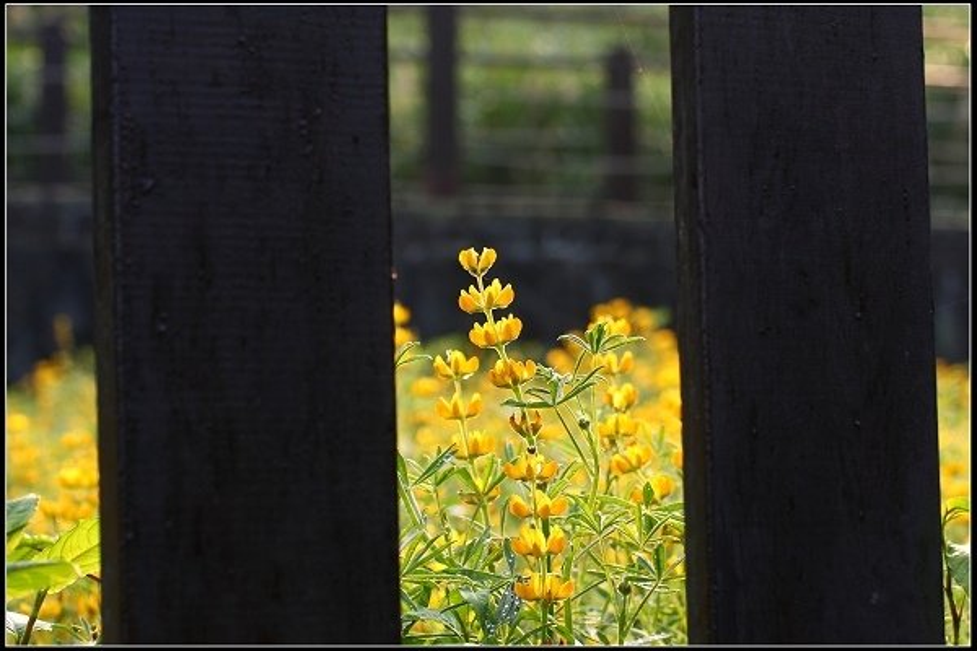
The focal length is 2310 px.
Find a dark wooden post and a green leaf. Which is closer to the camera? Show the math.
Dark wooden post: pixel (243, 324), depth: about 99.6 cm
Green leaf: pixel (77, 547), depth: about 116.2 cm
Compare the depths: 99.6 < 116.2
Answer: dark wooden post
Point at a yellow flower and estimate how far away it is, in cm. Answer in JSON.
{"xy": [543, 588], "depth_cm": 117.0}
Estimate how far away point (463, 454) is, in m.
1.26
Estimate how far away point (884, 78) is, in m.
1.10
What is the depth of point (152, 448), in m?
0.98
